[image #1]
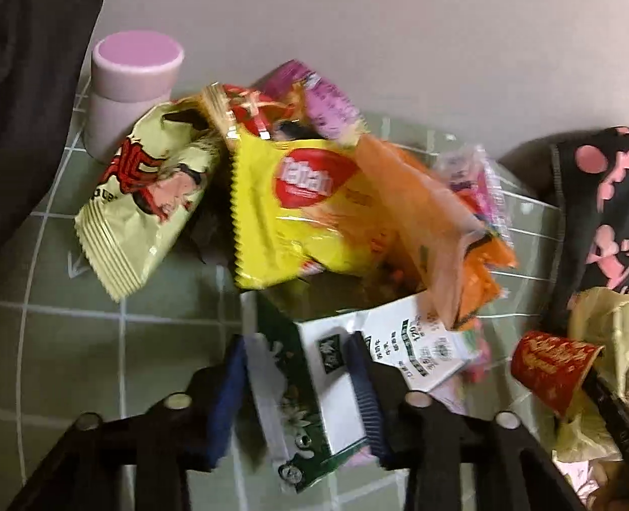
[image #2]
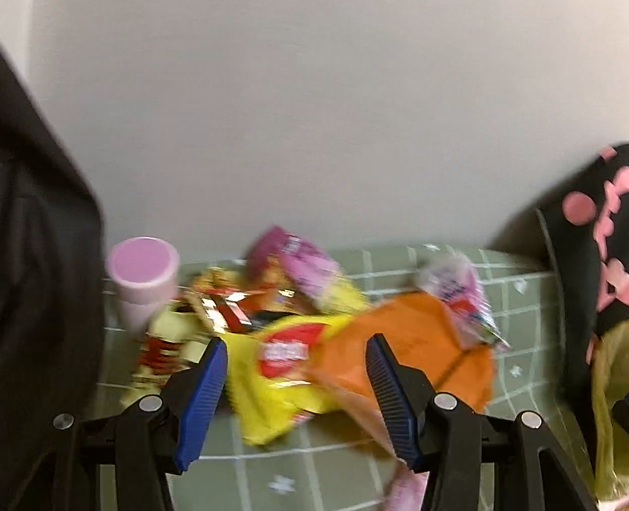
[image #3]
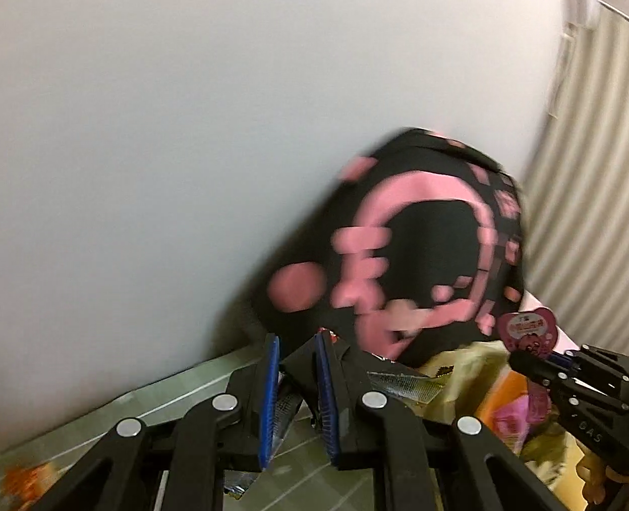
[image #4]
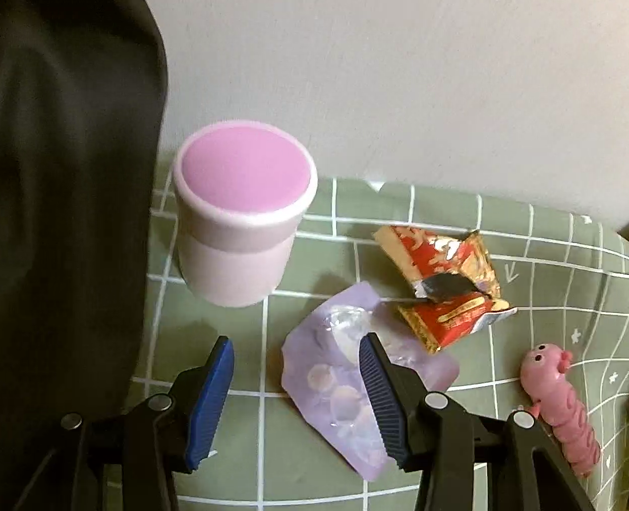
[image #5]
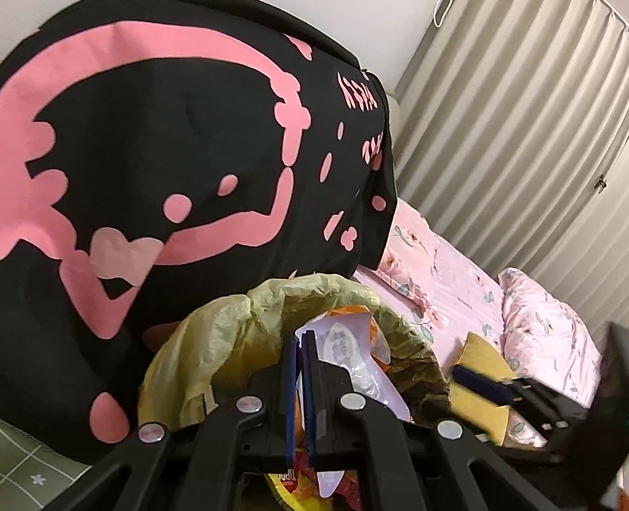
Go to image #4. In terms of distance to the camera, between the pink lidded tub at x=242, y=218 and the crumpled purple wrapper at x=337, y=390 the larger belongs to the crumpled purple wrapper.
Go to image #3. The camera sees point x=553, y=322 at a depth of 6.8 inches.
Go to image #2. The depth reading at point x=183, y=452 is 2.3 inches.
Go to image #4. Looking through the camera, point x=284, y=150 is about 4.2 inches away.
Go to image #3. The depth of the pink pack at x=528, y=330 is 7.5 inches.
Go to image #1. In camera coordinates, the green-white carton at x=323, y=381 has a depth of 4.1 inches.
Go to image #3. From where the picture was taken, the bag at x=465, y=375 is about 12.0 inches away.
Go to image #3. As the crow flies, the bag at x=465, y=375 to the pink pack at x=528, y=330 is 5.4 inches.
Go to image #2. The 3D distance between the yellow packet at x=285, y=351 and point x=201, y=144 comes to 6.0 inches.
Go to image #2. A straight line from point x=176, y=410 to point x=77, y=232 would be 6.2 inches long.
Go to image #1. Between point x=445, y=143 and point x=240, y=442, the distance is 11.2 inches.
